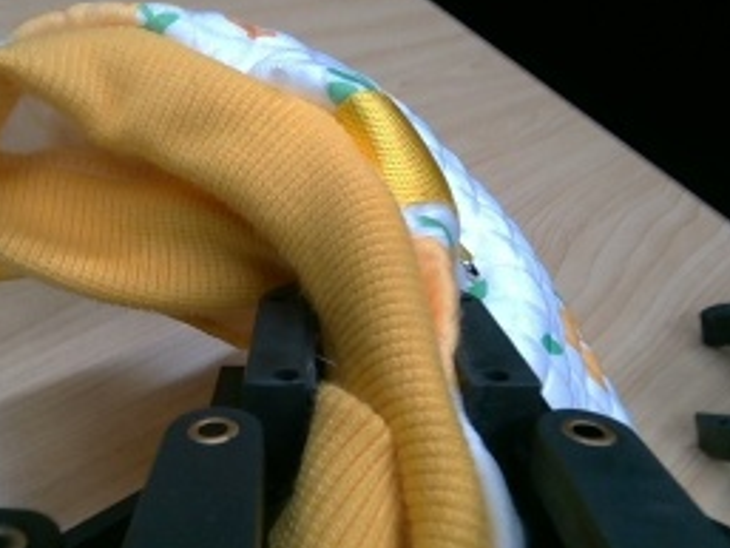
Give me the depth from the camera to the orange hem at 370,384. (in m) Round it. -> 0.08 metres
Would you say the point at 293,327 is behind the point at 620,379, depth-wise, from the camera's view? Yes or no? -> no
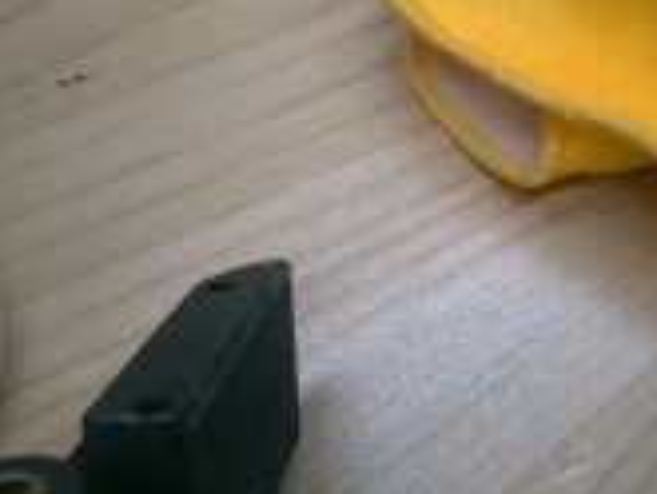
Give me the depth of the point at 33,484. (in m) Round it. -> 0.07 metres
